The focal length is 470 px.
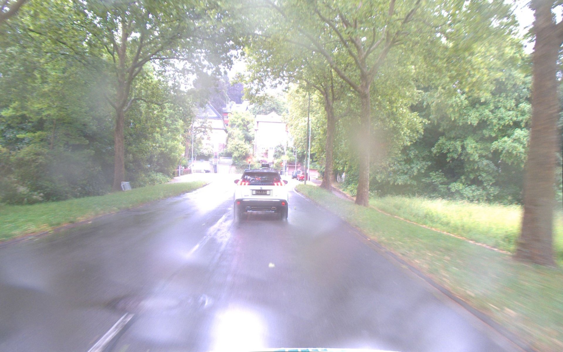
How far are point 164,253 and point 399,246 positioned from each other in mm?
4491

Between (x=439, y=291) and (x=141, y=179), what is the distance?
41100 mm

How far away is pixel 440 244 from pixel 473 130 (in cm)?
4036

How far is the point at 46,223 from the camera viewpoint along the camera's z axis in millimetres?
11641

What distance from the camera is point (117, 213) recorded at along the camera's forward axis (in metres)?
16.1

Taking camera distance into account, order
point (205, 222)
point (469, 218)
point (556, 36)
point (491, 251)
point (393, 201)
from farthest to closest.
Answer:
point (393, 201) → point (469, 218) → point (205, 222) → point (491, 251) → point (556, 36)

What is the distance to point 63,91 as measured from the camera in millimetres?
29347

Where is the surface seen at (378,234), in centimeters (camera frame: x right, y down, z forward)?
(217, 138, 1111)

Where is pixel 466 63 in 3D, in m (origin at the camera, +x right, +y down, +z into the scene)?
(7.35, -4.27, 19.34)

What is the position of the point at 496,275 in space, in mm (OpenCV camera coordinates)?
(2882, 1339, 6495)

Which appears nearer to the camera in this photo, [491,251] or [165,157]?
[491,251]

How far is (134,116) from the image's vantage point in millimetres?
35484

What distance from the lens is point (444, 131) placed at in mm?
53429

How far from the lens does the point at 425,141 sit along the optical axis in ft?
165

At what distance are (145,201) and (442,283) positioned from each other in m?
16.1

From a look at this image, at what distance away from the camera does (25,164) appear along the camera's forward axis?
107ft

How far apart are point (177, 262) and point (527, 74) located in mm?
44053

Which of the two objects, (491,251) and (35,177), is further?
(35,177)

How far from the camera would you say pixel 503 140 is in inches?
1570

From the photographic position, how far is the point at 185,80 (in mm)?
33842

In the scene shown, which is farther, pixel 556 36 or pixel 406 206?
pixel 406 206

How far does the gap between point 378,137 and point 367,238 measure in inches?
1173

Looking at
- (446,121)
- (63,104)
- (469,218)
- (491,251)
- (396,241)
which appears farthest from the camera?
(446,121)
